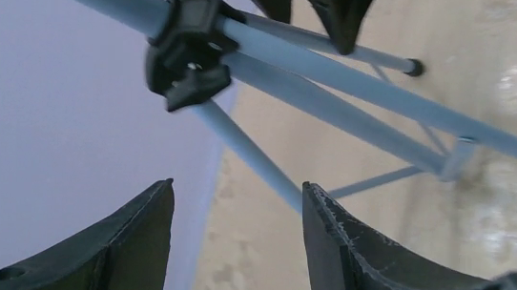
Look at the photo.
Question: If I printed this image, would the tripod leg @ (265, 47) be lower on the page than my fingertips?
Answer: No.

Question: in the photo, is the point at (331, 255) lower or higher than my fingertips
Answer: The point at (331, 255) is lower in the photo.

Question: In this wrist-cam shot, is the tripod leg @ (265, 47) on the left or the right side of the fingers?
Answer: My answer: right.

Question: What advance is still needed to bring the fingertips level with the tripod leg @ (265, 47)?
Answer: 0.072 meters from the fingertips.

